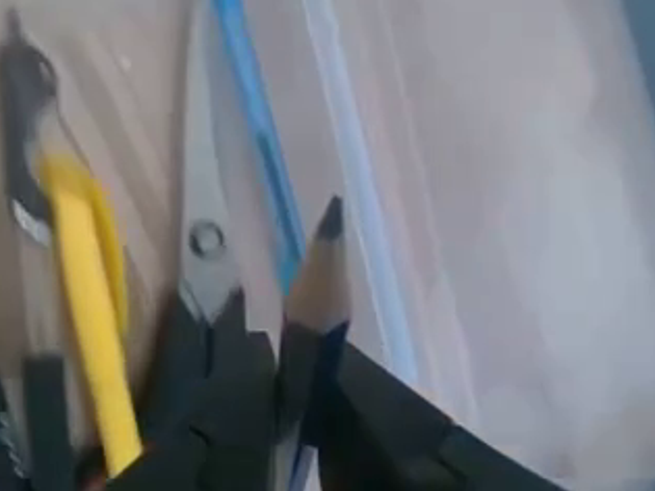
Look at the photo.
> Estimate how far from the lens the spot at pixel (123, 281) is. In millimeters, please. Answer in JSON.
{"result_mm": 191}
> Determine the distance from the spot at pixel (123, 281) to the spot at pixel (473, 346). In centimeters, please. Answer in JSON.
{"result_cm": 13.4}
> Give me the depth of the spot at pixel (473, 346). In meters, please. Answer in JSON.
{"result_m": 0.259}
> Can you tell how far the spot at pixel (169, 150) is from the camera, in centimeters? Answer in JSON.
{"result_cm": 19.9}
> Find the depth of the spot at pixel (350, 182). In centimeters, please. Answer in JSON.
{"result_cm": 23.1}
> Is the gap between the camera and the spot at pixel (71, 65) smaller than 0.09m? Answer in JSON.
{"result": false}
